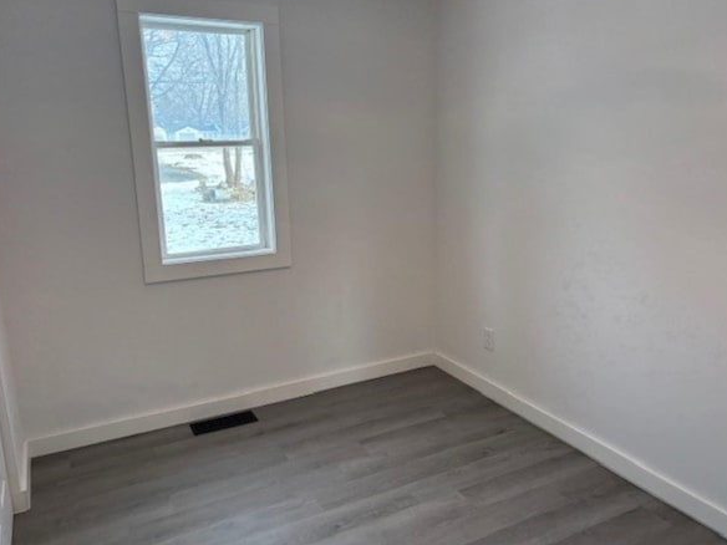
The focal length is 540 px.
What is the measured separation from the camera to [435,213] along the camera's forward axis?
3.48m

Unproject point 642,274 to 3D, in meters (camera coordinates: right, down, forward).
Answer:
(1.14, 0.01, 2.20)

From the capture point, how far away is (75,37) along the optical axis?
2.45 m

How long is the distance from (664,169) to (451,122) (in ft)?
4.68

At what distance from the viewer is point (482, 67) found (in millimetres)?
2927

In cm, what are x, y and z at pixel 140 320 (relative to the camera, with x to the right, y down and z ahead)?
(-115, 25, 280)

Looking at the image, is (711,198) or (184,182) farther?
(184,182)

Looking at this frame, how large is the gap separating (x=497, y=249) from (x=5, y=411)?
2.42 m

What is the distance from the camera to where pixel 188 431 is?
2889 mm

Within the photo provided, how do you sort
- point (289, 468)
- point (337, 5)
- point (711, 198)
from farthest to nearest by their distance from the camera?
point (337, 5), point (289, 468), point (711, 198)

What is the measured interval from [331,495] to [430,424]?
771 millimetres

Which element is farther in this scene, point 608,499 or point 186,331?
point 186,331

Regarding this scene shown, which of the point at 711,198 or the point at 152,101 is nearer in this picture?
the point at 711,198

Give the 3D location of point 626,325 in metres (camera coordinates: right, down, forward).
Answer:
(1.12, 0.22, 2.30)

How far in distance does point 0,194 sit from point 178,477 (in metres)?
1.50

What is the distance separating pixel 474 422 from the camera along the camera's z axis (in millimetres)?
2896

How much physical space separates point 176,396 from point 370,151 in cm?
176

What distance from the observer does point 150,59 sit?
2.68 metres

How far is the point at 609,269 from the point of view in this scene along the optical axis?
2.35m

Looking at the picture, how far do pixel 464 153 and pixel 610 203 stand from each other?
3.44 feet

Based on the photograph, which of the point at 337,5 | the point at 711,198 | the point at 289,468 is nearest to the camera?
the point at 711,198

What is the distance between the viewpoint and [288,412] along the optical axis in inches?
121

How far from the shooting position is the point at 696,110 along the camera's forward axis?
192 centimetres
